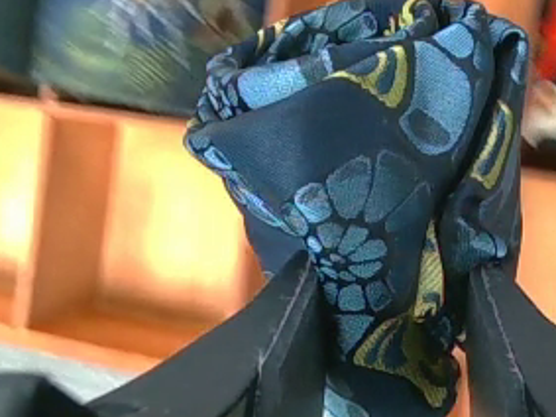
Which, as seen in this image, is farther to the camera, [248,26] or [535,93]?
[248,26]

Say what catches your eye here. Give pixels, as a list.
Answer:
- rolled navy tie (362, 134)

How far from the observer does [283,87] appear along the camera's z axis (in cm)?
12.7

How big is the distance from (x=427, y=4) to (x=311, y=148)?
0.131ft

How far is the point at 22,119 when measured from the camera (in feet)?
1.140

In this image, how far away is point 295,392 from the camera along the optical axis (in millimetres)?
83

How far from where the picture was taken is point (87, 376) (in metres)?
0.345

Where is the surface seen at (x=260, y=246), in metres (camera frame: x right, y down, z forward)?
(-0.003, 0.007, 0.140)

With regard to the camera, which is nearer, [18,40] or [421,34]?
[421,34]

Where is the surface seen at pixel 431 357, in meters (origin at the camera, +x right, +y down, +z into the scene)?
(0.026, 0.025, 0.128)

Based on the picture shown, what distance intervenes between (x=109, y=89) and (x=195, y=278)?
10.3cm

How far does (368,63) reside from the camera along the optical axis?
0.122m

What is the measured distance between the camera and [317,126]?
0.120 metres

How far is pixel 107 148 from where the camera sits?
0.324 m

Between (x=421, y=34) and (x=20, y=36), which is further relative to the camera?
(x=20, y=36)

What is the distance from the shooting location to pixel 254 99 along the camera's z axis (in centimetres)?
13.0

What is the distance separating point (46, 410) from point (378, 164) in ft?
0.294

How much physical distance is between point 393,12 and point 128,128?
0.205 meters
